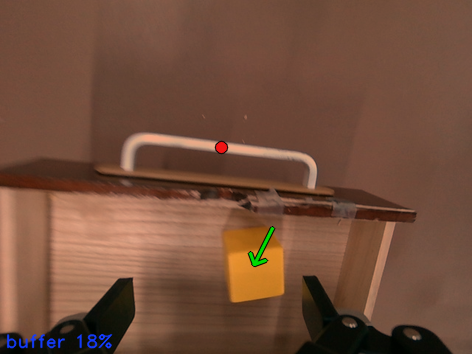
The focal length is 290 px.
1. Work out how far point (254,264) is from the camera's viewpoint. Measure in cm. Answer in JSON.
{"result_cm": 24}
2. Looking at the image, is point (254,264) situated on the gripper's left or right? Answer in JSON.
{"result": "right"}
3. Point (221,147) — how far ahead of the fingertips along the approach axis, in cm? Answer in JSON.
{"result_cm": 8}
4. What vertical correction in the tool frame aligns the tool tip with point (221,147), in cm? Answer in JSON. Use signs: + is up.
{"up_cm": 8}
